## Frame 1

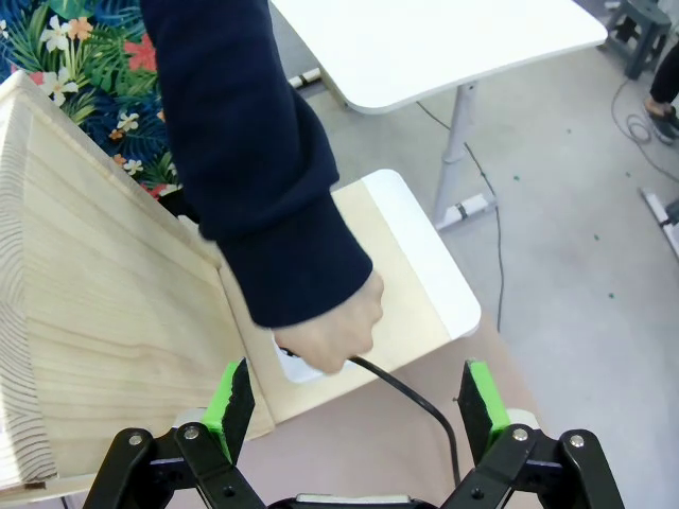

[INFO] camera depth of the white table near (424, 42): 57.6 cm
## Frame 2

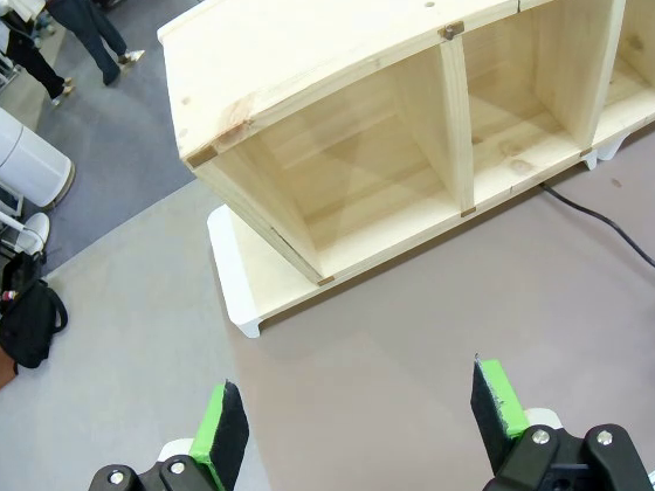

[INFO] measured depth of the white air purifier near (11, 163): 189.1 cm
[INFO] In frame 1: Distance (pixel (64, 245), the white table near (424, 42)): 63.0 cm
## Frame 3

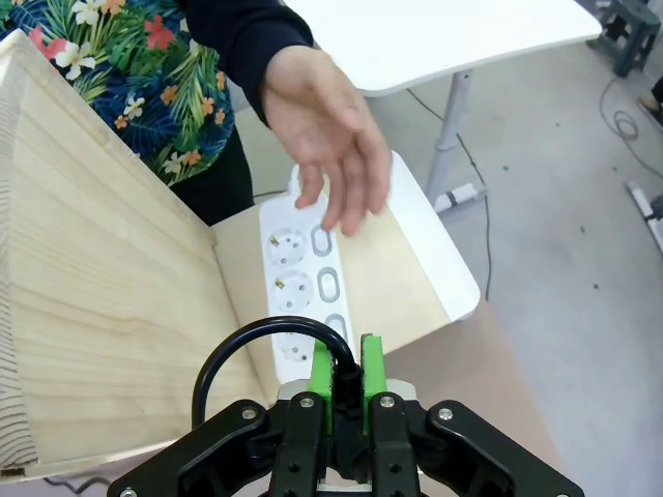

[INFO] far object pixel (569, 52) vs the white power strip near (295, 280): pixel (569, 52)
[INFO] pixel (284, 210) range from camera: 38.7 cm
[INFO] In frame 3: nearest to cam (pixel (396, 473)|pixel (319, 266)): pixel (396, 473)
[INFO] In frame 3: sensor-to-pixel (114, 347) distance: 14.3 cm
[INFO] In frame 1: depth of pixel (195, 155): 20.0 cm
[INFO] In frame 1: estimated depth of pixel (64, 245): 14.9 cm
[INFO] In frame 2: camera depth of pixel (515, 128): 50.3 cm
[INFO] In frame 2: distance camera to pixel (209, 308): 157.7 cm
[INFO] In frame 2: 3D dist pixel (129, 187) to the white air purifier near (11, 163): 77.2 cm
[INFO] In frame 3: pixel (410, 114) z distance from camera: 155.9 cm
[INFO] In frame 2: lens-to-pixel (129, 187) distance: 206.0 cm
